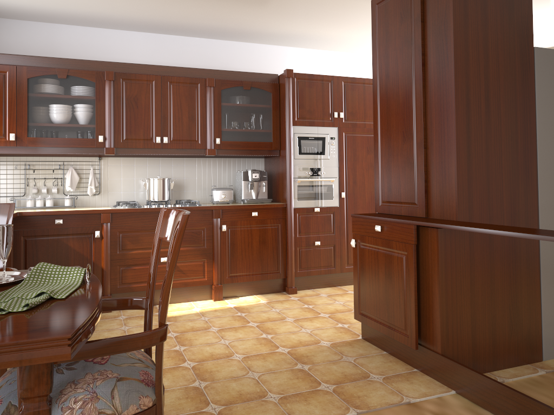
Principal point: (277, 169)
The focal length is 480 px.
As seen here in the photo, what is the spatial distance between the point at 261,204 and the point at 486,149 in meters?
2.16

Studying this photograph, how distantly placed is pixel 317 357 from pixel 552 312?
1.34 meters

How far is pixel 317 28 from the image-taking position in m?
4.49

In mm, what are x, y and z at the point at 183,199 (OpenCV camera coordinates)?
(-901, 288, 4615)

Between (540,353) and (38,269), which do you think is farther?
(540,353)

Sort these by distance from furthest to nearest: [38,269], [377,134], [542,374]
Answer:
[377,134]
[542,374]
[38,269]

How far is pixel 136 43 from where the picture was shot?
177 inches

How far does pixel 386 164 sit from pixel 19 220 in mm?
2710

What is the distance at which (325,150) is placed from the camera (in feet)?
14.9

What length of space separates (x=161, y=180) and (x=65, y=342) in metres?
3.42

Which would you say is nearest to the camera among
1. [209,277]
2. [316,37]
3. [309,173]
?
[209,277]

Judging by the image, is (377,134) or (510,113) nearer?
(510,113)

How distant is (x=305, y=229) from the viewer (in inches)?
175

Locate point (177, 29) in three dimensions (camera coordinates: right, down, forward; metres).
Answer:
(-0.93, -1.30, 4.45)

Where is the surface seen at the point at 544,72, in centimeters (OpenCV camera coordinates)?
(151, -55, 271)

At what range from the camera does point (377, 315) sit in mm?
2789

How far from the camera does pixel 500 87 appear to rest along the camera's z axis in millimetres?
2581

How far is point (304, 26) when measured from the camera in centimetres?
442

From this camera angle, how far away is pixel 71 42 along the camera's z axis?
4289 mm

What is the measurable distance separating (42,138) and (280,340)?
241 cm

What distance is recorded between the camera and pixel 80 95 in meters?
3.88

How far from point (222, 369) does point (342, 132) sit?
8.75ft

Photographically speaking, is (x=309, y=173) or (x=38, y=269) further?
(x=309, y=173)
